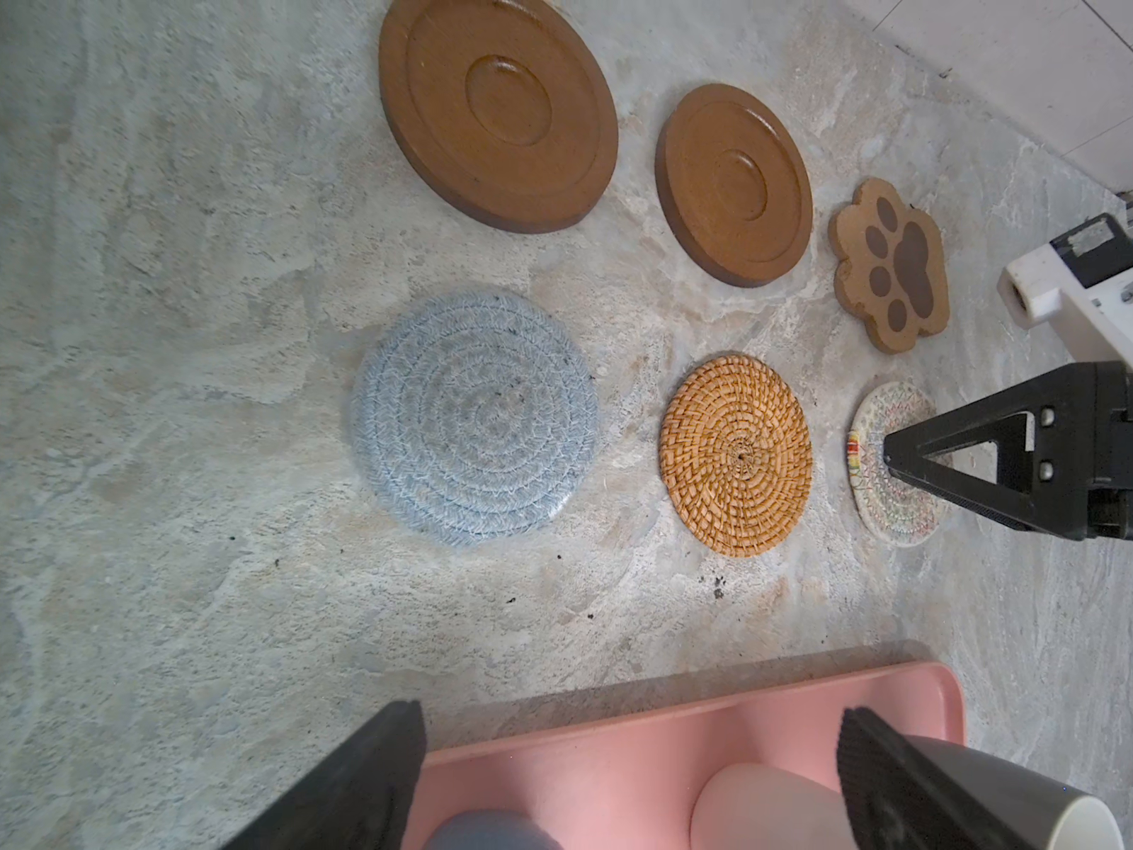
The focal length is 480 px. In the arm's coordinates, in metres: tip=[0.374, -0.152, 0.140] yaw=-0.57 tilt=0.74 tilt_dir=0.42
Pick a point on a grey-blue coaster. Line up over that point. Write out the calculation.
Grey-blue coaster: pixel (474, 416)
Where the gripper would land: (492, 613)
Gap right in the image ≈ -0.013 m
Gap up in the image ≈ 0.081 m
Image right, in the arm's axes = (cos(yaw), sin(yaw)) = (cos(-0.57), sin(-0.57)) = (0.842, -0.540)
Image up, in the arm's axes = (-sin(yaw), cos(yaw)) = (0.540, 0.842)
Move = gap right × image right + gap up × image up = -0.013 × (0.842, -0.540) + 0.081 × (0.540, 0.842) = (0.033, 0.075) m
Goal = tip + move = (0.374, -0.152) + (0.033, 0.075) = (0.407, -0.077) m
Length of the move = √(0.033² + 0.075²) = 0.082 m
Already lined up (within 0.02 m)? 0.082 ≥ 0.02, so no
